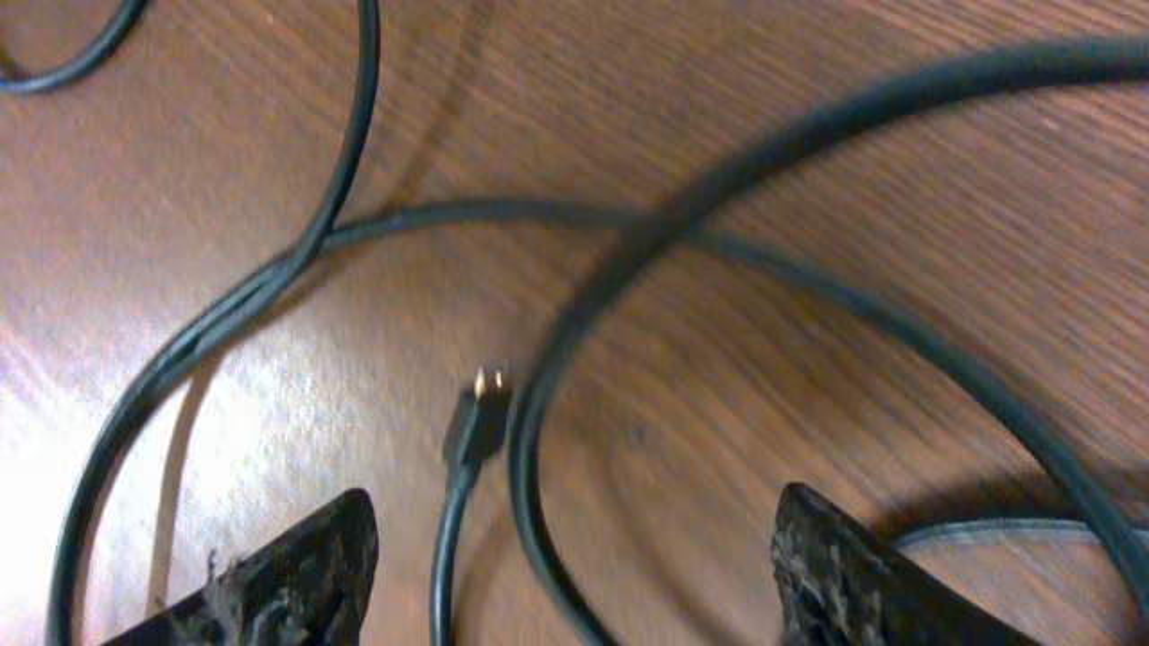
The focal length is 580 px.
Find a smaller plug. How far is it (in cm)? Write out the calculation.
Pixel: (476, 431)
Endpoints: (463, 468), (498, 371)
Span in the image = √((498 − 463)² + (468 − 371)²) = 103 px
True span ≈ 2.8 cm
Depth = focal length × true span / span in the image = 580 × 2.8 / 103 = 15.8 cm
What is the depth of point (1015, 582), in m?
0.120
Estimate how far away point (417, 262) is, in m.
0.174
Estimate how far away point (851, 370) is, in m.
0.133
